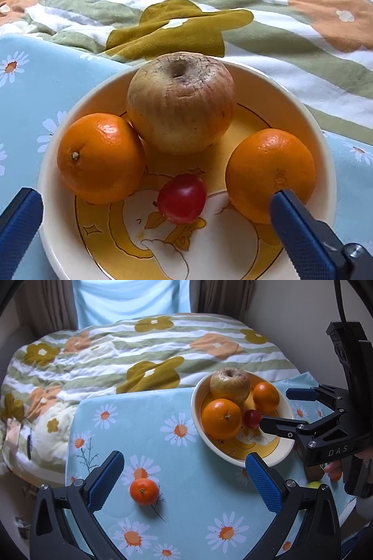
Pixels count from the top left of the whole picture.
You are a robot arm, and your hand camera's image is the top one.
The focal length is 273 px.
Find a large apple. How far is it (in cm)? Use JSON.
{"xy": [179, 103], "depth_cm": 15.1}
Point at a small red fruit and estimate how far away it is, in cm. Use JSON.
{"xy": [181, 197], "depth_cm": 16.1}
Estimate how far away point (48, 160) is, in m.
0.184
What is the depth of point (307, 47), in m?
0.455
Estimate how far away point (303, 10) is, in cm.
51.8
